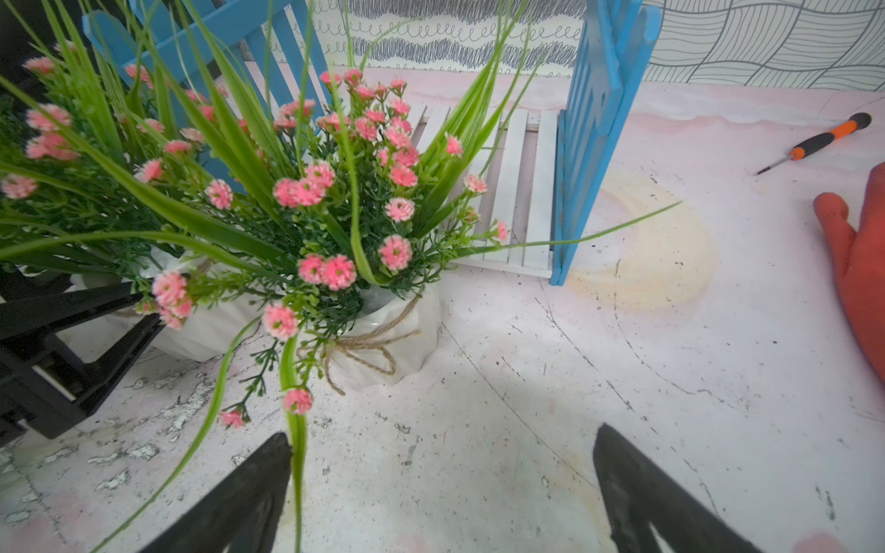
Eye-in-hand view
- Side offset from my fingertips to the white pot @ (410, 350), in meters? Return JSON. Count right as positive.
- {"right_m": -0.019}
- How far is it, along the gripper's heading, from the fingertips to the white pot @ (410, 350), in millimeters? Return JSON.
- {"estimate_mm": 92}
